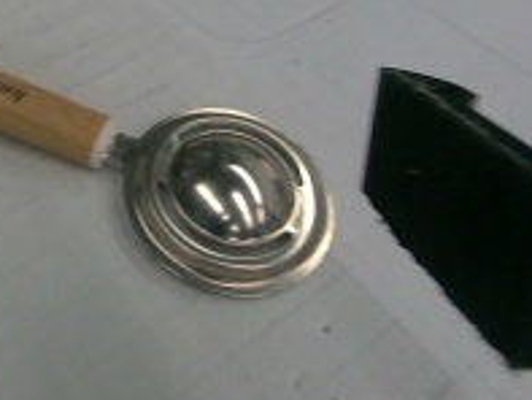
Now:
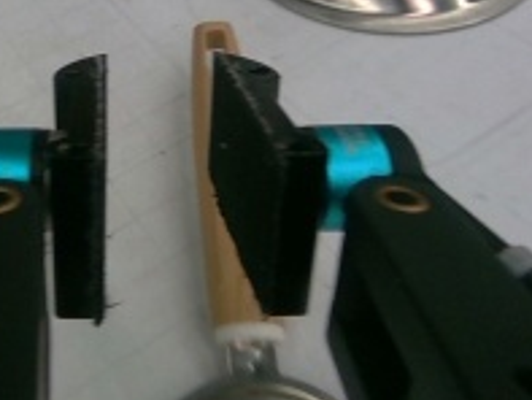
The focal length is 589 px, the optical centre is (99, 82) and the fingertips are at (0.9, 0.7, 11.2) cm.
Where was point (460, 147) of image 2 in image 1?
[286, 29]
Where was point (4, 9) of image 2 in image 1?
out of view
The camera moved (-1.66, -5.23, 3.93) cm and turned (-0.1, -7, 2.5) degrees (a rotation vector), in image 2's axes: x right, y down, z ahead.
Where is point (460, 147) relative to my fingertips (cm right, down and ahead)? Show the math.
In image 1: (286, 29)
Lens distortion: small
Corrected for the turn = (286, 29) rotated by (0.1, 7, -2.5) degrees = (366, 15)
Disparity in y = 15 − 147 = -132 px
Pixels from centre = 15 − 82 = -67 px
Depth = (focal length × move down − pixels from centre × move ahead) ÷ disparity = (589 × (-5.23) − (-67) × 3.93) ÷ (-132) = (-3080.47 − (-263.31)) ÷ (-132) = -2817.16 ÷ (-132) = 21.3 cm
Right of the camera = (x − centre x) × depth ÷ focal length = (460 − 99) × 21.3 ÷ 589 = 13.1 cm
Down from the camera = (y − centre y) × depth ÷ focal length = (147 − 82) × 21.3 ÷ 589 = 2.4 cm
Offset = (right, down, depth) − fingertips = (13.1, 2.4, 21.3) − (0.9, 0.7, 11.2) = (12.2, 1.7, 10.1) cm
Would the fingertips close on that exact spot? no
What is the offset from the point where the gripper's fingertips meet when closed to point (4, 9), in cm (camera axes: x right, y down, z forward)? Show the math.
In image 1: out of view, so can't triangulate
Depth by eye ≈ 30.3 cm
Right of the camera = (x − centre x) × depth ÷ focal length = (4 − 99) × 30.3 ÷ 589 = -4.9 cm
Down from the camera = (y − centre y) × depth ÷ focal length = (9 − 82) × 30.3 ÷ 589 = -3.8 cm
Offset = (right, down, depth) − fingertips = (-4.9, -3.8, 30.3) − (0.9, 0.7, 11.2) = (-5.8, -4.5, 19.1) cm
Would the fingertips close on that exact spot? no
